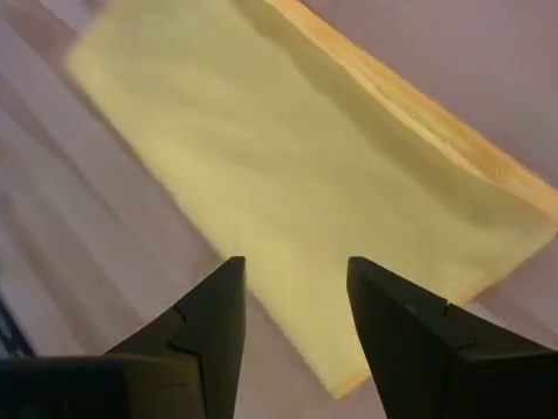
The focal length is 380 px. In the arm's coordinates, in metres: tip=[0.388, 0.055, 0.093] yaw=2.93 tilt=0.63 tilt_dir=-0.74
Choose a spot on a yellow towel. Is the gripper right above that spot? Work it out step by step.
Yellow towel: pixel (320, 169)
Spot straight below the gripper: (394, 234)
Gap right in the picture ≈ -0.040 m
Gap up in the picture ≈ 0.033 m
Picture right, in the arm's axes = (cos(yaw), sin(yaw)) = (cos(2.93), sin(2.93)) = (-0.978, 0.210)
Picture up, in the arm's axes = (-sin(yaw), cos(yaw)) = (-0.210, -0.978)
Move = gap right × picture right + gap up × picture up = -0.040 × (-0.978, 0.210) + 0.033 × (-0.210, -0.978) = (0.032, -0.041) m
Target = tip + move = (0.388, 0.055) + (0.032, -0.041) = (0.420, 0.014) m
Length of the move = √(0.032² + (-0.041)²) = 0.052 m
Lined up (within 0.02 m)? 0.052 ≥ 0.02, so no
